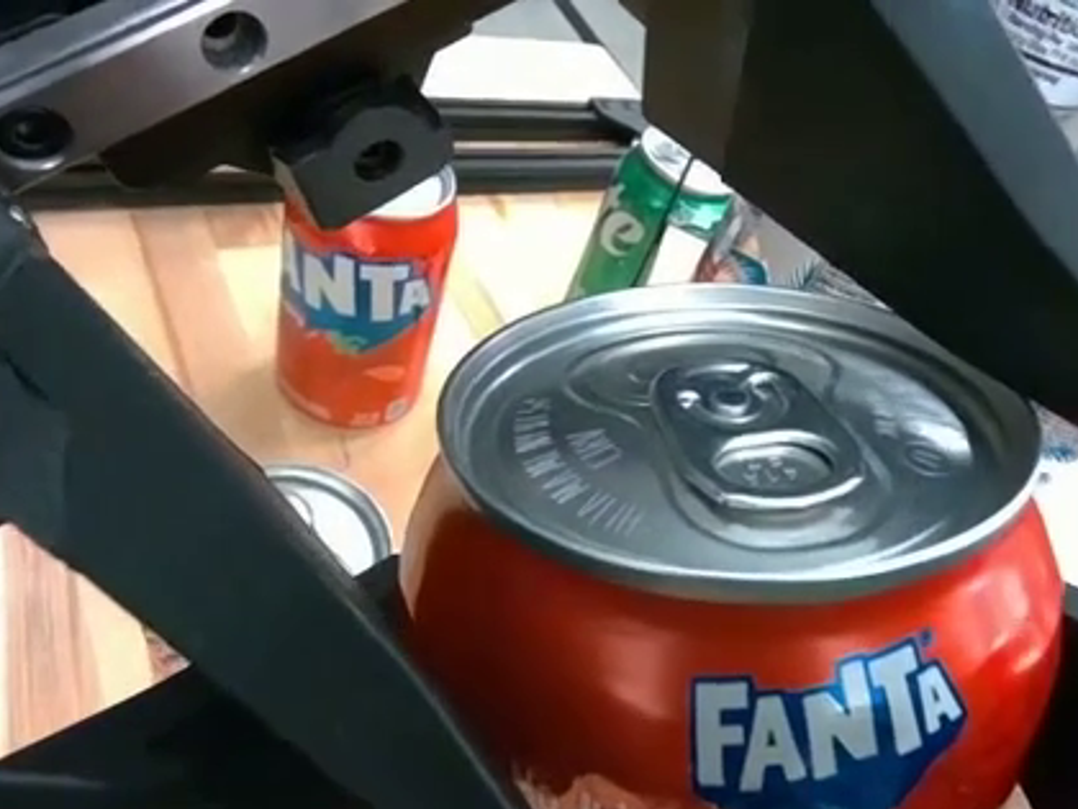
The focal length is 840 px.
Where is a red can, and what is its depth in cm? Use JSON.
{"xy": [363, 273], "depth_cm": 30.8}
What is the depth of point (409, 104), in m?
0.11
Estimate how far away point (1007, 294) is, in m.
0.07
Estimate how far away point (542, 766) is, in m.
0.07
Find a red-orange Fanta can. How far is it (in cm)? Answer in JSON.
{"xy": [732, 581], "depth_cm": 6.1}
